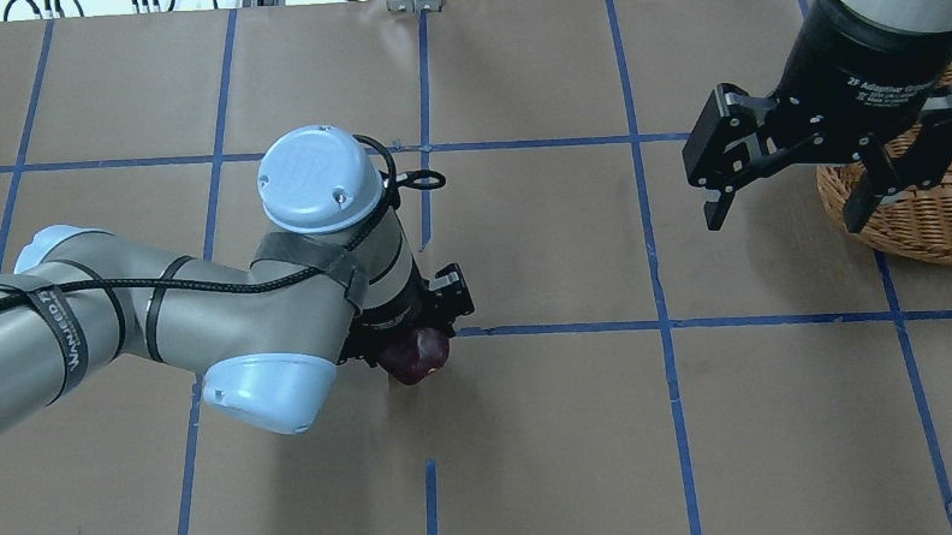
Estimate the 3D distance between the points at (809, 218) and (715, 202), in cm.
43.9
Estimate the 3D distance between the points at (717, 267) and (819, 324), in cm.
11.6
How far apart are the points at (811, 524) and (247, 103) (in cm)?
77.7
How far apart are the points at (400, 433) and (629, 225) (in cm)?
34.5
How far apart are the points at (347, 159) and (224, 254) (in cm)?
44.5
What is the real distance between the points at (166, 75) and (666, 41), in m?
0.619
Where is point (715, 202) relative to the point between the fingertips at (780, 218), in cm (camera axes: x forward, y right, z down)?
-2.0, -5.1, -0.7
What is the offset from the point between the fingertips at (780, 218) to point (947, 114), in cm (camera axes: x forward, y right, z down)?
-9.1, 5.4, -4.4
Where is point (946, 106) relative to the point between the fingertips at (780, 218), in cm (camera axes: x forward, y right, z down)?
-8.9, 5.5, -5.0
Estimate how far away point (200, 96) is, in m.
1.037
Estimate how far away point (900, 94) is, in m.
0.425
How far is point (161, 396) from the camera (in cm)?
87.1
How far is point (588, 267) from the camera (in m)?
0.906
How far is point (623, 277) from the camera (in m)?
0.901
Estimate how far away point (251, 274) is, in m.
0.545
